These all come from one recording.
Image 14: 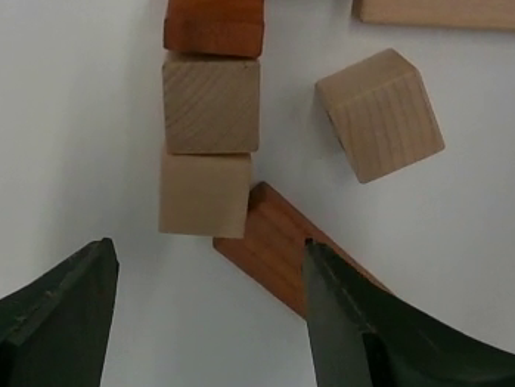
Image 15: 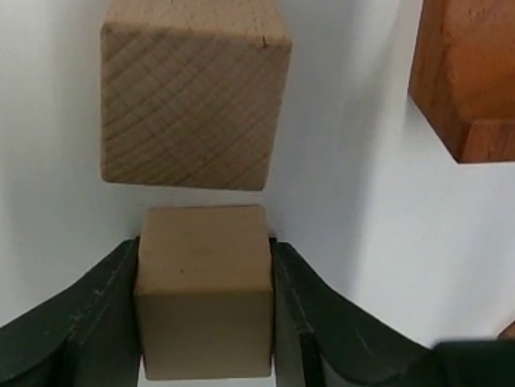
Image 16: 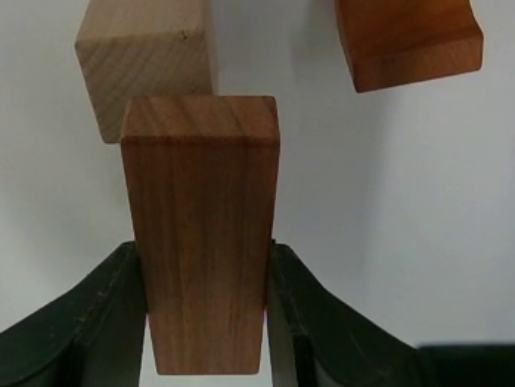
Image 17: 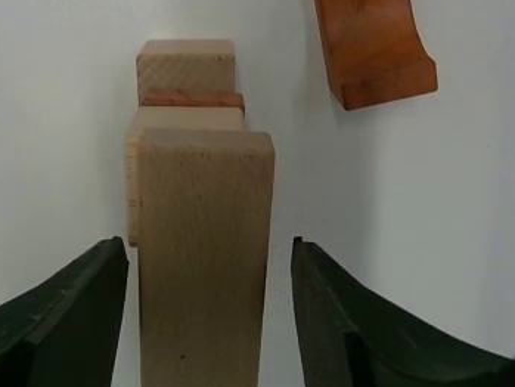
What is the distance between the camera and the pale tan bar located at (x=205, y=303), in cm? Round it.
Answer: roughly 14 cm
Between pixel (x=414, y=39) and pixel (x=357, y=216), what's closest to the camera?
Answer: pixel (x=414, y=39)
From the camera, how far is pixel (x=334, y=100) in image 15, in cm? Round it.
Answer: roughly 13 cm
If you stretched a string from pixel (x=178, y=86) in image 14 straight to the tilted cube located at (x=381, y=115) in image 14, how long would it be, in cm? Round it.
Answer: roughly 6 cm
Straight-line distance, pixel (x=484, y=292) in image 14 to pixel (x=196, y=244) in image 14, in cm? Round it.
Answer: roughly 13 cm
